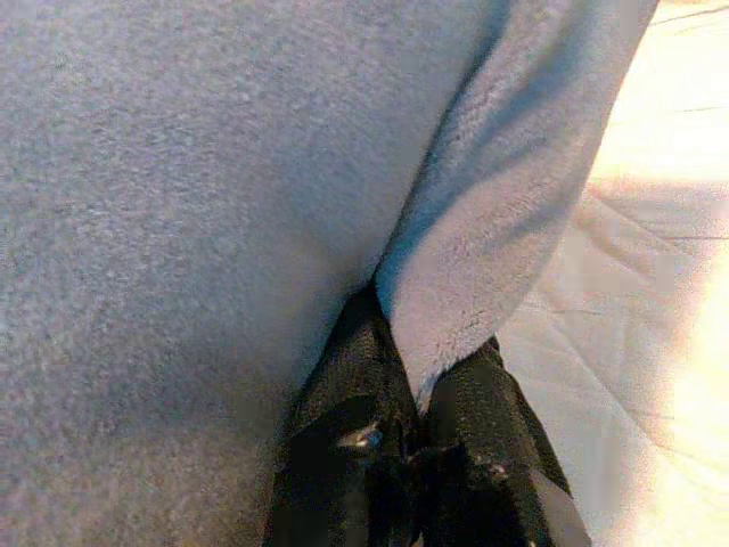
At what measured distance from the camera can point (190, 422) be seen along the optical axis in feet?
0.203

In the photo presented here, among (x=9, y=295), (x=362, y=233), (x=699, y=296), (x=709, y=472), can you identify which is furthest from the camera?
(x=699, y=296)

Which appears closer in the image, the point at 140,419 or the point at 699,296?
the point at 140,419

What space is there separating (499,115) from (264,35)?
38 mm

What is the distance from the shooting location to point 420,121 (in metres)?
0.070

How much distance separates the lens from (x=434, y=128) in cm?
7.3

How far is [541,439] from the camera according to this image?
0.214 feet

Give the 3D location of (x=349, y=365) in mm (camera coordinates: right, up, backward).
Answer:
(-2, -14, -67)

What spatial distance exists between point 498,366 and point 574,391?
17.6cm

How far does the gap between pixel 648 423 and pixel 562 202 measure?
0.574 ft

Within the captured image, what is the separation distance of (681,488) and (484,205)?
0.182 m

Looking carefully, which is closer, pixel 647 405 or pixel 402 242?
pixel 402 242

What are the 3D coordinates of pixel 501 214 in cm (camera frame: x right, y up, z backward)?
(2.2, 0.8, -7.4)

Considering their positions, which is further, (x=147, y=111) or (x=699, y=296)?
(x=699, y=296)

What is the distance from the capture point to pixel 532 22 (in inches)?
2.82

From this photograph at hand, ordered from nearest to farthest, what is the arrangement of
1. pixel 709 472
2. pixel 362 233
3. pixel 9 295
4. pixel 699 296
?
pixel 9 295
pixel 362 233
pixel 709 472
pixel 699 296

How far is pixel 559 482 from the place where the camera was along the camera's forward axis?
61 mm

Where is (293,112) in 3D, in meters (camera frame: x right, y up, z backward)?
(-0.010, 0.020, -0.061)

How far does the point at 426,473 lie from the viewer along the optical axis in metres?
0.064

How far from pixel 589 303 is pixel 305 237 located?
0.741 ft

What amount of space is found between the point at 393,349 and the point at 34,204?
51mm

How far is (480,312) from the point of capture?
0.236ft

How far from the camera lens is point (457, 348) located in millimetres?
70
